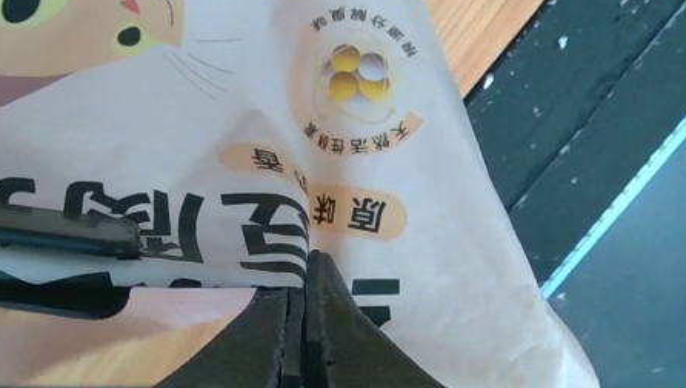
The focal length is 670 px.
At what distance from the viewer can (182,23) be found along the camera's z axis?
0.173 metres

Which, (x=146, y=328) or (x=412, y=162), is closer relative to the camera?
(x=412, y=162)

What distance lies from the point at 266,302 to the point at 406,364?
0.102 feet

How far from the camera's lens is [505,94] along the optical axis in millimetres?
330

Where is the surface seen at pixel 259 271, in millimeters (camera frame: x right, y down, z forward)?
(-16, 15, 127)

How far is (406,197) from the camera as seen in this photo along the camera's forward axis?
6.45 inches

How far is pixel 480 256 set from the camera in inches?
6.40

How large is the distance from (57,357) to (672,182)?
342 mm

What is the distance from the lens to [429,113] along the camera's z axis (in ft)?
0.562

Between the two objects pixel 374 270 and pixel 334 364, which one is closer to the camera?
pixel 334 364

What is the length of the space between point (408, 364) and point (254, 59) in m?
0.110

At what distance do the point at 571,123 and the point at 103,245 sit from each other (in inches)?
11.43

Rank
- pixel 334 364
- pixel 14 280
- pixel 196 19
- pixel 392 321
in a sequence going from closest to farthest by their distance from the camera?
pixel 334 364 → pixel 14 280 → pixel 392 321 → pixel 196 19

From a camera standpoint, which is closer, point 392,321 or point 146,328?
point 392,321

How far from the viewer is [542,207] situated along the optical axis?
36.1cm

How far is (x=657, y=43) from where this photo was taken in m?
0.349

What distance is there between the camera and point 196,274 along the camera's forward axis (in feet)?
0.397

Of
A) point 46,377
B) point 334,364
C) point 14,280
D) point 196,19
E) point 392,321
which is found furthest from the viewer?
point 46,377

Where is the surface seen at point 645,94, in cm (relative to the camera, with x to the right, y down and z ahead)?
(16.0, -5.3, 35.9)

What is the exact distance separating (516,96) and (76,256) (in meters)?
0.264

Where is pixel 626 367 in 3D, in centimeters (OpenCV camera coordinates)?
(18.4, 11.2, 44.1)

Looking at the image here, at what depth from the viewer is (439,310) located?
0.510ft

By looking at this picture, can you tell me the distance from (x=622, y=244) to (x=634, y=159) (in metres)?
0.053
